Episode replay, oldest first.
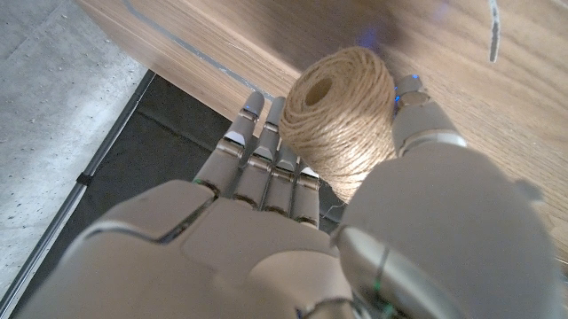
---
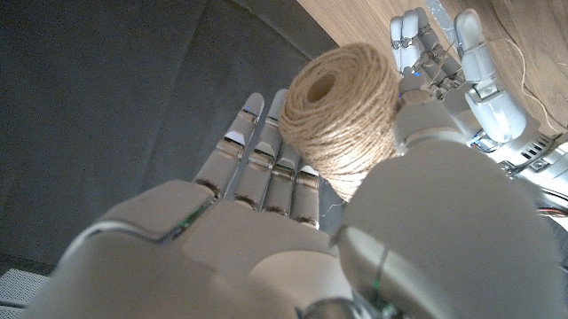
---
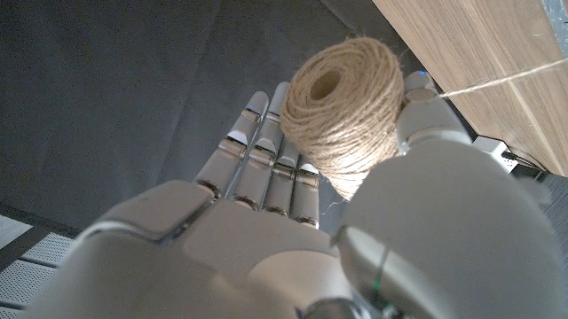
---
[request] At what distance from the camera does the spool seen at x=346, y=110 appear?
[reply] 90 mm.
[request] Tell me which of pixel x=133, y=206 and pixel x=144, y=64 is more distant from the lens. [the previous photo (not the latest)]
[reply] Pixel x=144, y=64.
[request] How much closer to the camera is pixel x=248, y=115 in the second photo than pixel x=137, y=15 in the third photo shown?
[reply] 263 mm.
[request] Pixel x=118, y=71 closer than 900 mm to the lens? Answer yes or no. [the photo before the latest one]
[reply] Yes.
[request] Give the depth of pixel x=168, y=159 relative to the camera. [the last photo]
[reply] 487 mm.
